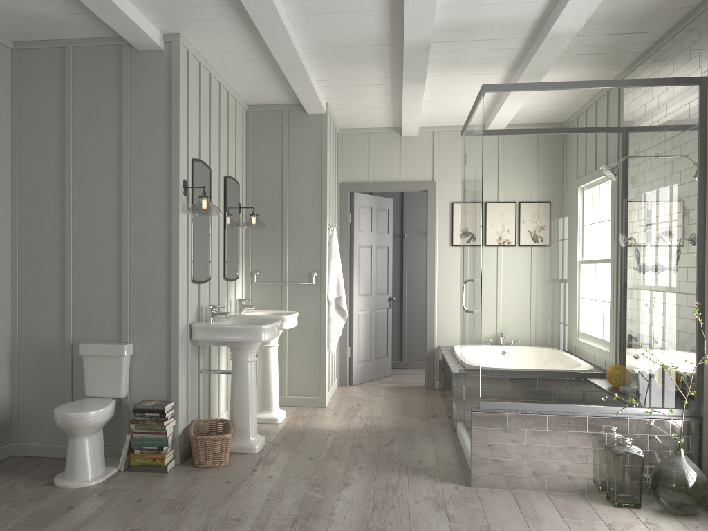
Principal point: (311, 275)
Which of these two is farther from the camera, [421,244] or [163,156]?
[421,244]

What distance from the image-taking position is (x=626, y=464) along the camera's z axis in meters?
3.27

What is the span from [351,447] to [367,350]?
2.55 m

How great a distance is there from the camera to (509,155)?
3.56 metres

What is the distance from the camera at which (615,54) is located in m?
4.27

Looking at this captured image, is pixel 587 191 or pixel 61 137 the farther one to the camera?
pixel 61 137

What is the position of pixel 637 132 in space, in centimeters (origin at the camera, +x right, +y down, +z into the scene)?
(185, -81, 346)

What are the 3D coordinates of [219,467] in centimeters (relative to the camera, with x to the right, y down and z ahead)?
(-59, 123, 391)

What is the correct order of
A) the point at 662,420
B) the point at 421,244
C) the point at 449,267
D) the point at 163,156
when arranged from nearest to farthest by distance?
the point at 662,420, the point at 163,156, the point at 449,267, the point at 421,244

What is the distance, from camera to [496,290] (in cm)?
358

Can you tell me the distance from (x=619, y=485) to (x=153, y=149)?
3.38 metres

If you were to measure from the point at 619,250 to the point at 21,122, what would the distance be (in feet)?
12.7

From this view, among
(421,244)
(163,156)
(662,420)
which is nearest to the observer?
(662,420)

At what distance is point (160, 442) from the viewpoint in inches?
150

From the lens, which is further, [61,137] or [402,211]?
[402,211]

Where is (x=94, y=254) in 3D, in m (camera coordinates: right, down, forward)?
(-1.43, -0.14, 4.04)

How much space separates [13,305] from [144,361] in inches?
39.1

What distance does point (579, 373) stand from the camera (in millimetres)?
3525

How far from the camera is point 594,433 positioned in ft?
11.4

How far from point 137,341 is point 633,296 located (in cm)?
304

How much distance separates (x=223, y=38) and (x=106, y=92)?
2.78 ft

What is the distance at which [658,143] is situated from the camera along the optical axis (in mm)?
3448

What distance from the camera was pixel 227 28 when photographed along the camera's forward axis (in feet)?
12.6
